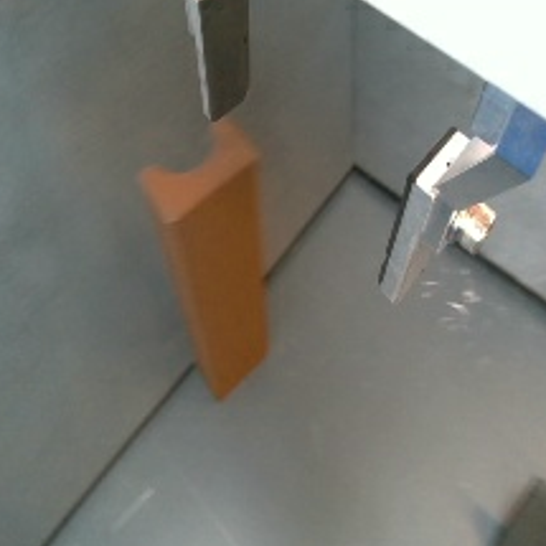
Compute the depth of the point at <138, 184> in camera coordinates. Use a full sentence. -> From the look of it, the point at <138, 184> is 0.269 m from the camera.
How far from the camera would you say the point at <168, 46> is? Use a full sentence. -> From the viewpoint of this photo, the point at <168, 46> is 0.279 m away.
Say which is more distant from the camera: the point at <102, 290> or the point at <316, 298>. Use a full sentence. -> Depth comparison of the point at <102, 290> and the point at <316, 298>: the farther is the point at <316, 298>.
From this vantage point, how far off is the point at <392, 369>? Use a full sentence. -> The distance between the lens and the point at <392, 369> is 0.297 m.
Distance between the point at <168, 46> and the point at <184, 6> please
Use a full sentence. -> As the crow flies, the point at <168, 46> to the point at <184, 6> is 0.027 m.
